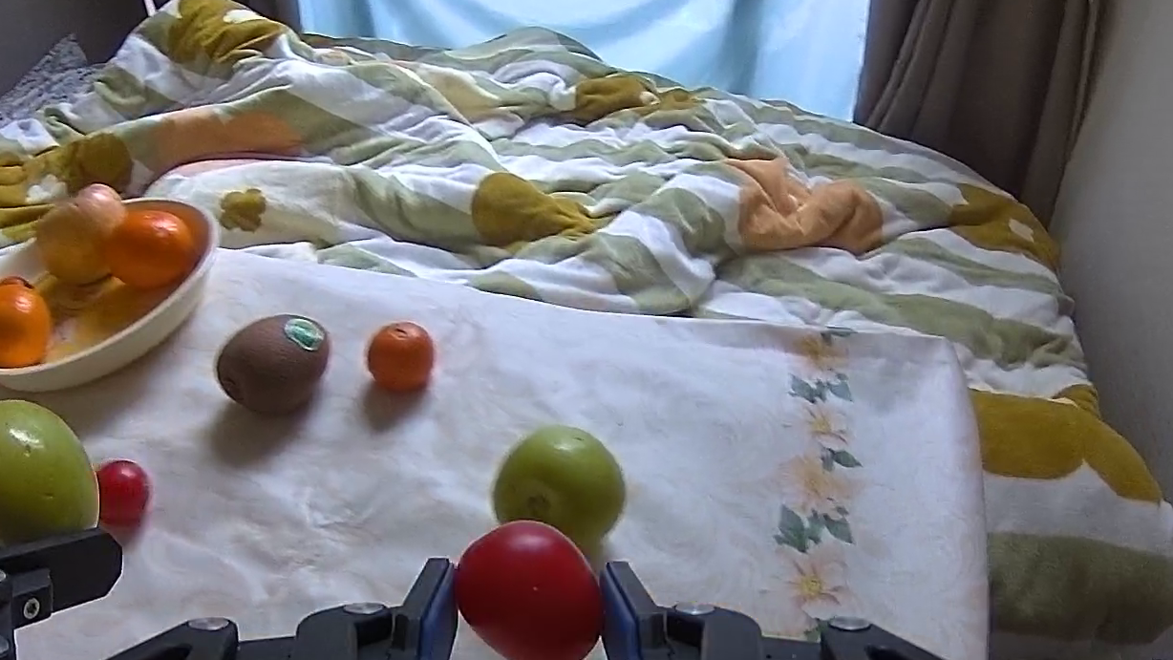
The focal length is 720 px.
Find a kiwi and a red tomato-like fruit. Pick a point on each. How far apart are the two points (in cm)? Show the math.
Kiwi: at (272, 367), depth ≈ 32.4 cm
Red tomato-like fruit: at (526, 590), depth ≈ 12.8 cm
Gap in the image plane ≈ 13.0 cm
Depth gap = 32.4 − 12.8 = 19.6 cm
Distance = √(gap in the image plane² + depth gap²) = √(13.0² + 19.6²) = 23.5 cm
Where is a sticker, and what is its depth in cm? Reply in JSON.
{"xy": [304, 331], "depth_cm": 33.9}
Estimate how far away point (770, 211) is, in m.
0.802
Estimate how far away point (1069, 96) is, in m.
0.886
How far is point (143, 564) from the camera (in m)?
0.278
